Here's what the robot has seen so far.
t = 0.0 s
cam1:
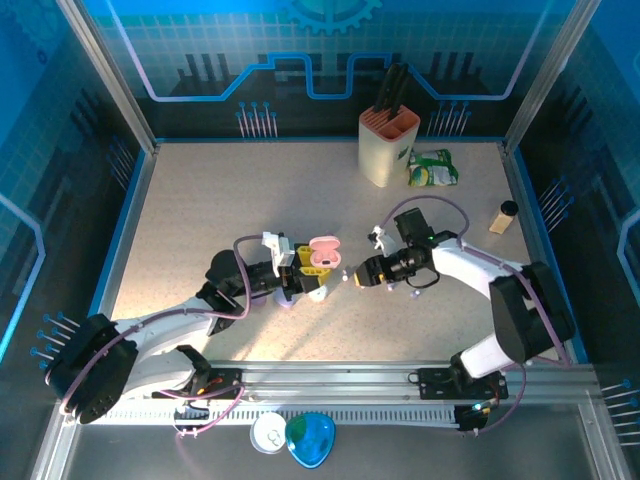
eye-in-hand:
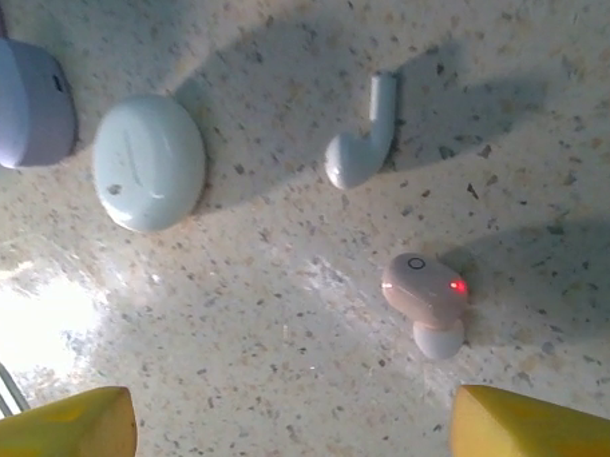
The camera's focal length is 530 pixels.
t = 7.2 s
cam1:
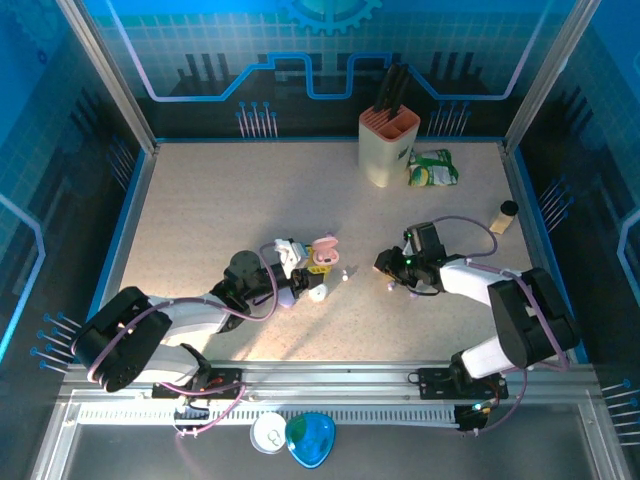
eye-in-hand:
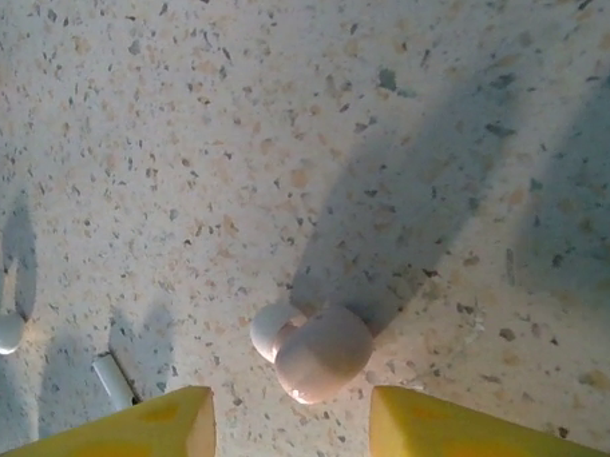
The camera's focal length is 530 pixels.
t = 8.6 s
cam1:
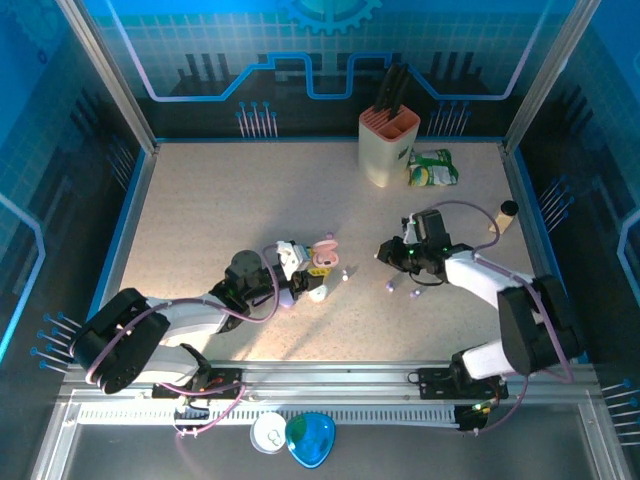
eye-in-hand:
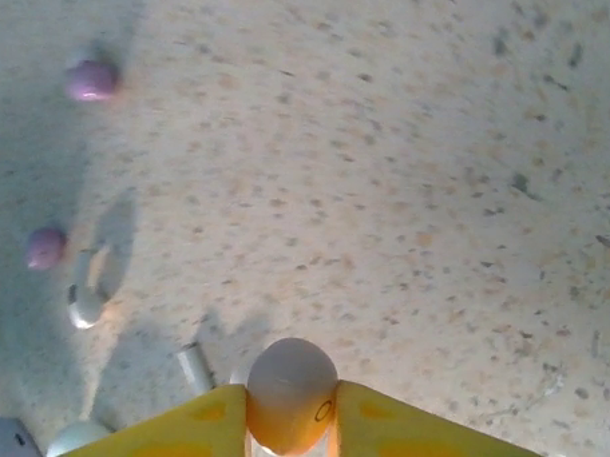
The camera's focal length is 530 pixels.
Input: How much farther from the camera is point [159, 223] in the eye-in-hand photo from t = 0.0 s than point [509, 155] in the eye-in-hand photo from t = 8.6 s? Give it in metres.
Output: 0.061 metres
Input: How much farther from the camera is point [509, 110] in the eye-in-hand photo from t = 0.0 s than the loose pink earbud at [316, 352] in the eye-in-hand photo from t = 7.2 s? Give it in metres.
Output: 0.028 metres
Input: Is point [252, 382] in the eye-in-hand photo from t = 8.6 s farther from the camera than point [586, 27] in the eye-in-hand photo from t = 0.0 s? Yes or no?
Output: No
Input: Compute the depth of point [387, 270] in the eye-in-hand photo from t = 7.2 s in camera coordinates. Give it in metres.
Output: Approximately 0.099 metres
